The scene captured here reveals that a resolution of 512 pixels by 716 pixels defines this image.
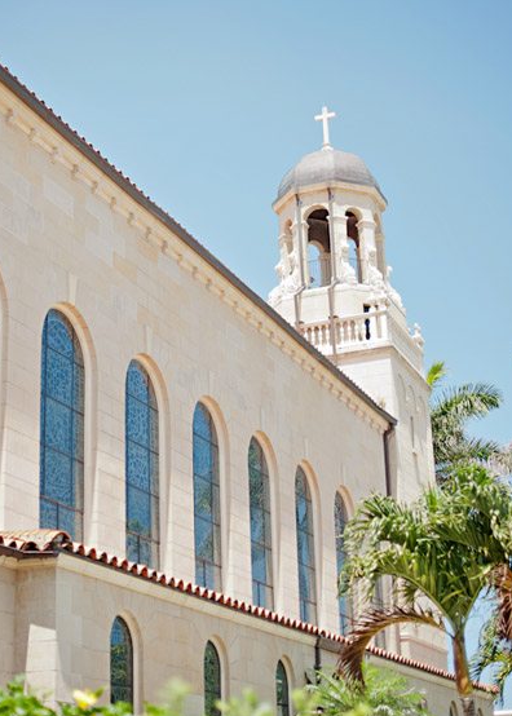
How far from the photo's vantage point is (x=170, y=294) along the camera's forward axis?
21.2 metres

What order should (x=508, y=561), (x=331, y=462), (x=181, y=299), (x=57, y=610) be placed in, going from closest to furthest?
(x=57, y=610)
(x=508, y=561)
(x=181, y=299)
(x=331, y=462)

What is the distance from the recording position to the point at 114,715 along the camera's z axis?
251 inches

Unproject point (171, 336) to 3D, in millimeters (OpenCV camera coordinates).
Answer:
(-1509, -380, 21000)

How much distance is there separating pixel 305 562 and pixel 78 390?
365 inches

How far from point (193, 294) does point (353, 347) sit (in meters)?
12.6

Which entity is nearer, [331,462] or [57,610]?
[57,610]

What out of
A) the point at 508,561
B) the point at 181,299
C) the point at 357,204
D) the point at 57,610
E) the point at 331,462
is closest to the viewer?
the point at 57,610

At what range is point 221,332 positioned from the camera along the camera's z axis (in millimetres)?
23112

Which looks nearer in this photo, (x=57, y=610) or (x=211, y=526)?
(x=57, y=610)

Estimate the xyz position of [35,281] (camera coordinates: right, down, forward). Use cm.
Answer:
(-322, -112, 1721)

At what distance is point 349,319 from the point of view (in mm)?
34735

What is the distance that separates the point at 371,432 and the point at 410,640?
217 inches

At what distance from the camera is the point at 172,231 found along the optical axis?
69.7ft

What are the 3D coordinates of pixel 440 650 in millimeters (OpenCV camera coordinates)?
(5121, 8140, 32700)

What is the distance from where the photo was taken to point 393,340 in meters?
34.2

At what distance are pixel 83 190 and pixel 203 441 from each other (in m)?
5.45

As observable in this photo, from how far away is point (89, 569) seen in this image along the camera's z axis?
14.5 metres

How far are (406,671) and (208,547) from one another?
667 centimetres

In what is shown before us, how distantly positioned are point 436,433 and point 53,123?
28995 millimetres

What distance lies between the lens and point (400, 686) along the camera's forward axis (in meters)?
20.7

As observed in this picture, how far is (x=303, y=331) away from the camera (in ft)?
115
